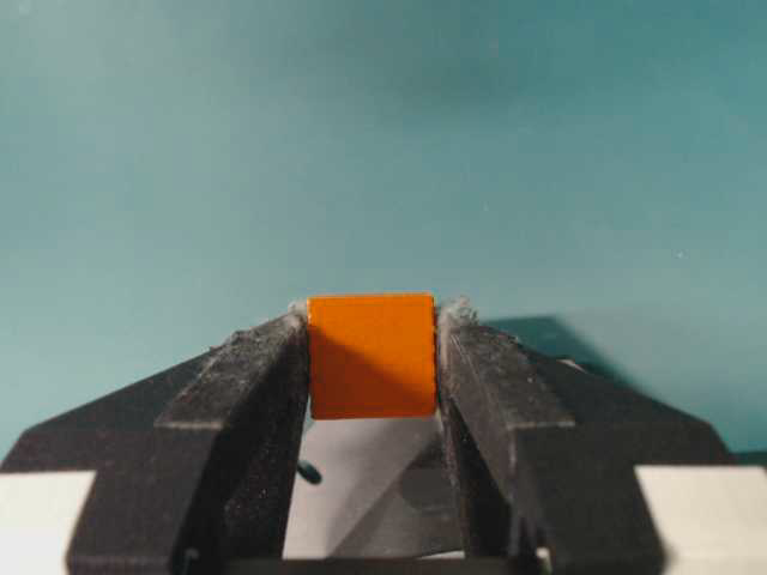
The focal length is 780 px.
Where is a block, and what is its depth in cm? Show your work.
Location: (372, 342)
Endpoints: (370, 294), (374, 417)
Apparent span = √((374 − 370)² + (417 − 294)²) = 123 px
Actual span ≈ 2.5 cm
Depth = focal length × actual span / apparent span = 780 × 2.5 / 123 = 15.9 cm
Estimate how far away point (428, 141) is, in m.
0.307
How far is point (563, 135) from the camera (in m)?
0.302
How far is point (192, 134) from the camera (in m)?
0.316
